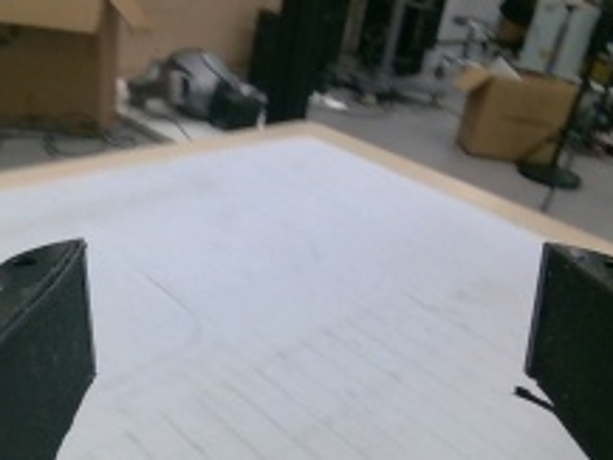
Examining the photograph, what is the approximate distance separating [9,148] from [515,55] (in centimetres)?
340.8

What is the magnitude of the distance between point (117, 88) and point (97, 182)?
7.329 ft

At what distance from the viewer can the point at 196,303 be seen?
1.191ft

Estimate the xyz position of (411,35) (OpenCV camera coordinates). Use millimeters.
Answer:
(646, -1223, 3962)

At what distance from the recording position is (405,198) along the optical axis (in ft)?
1.89

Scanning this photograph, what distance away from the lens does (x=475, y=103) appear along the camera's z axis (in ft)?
9.44

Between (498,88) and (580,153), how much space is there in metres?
0.64

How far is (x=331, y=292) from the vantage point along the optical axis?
402 millimetres

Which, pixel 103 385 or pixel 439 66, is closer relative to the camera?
pixel 103 385

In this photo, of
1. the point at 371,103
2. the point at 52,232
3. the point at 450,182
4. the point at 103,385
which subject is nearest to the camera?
the point at 103,385

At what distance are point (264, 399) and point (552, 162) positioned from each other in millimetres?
2728

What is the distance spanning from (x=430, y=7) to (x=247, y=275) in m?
3.94

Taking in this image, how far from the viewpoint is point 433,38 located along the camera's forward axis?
407.4 centimetres

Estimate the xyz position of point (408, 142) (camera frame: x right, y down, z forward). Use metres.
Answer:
(0.463, -0.403, 2.907)

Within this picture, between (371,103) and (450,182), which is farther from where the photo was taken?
(371,103)

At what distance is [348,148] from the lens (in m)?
0.73

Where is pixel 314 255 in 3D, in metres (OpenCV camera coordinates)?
(0.005, 0.018, 0.443)

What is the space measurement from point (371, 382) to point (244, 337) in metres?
0.07

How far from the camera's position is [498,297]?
0.44 metres

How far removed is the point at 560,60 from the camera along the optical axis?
382.4 cm

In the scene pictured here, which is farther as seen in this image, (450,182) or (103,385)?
(450,182)

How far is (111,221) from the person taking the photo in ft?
1.43

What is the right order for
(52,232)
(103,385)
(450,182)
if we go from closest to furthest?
(103,385)
(52,232)
(450,182)
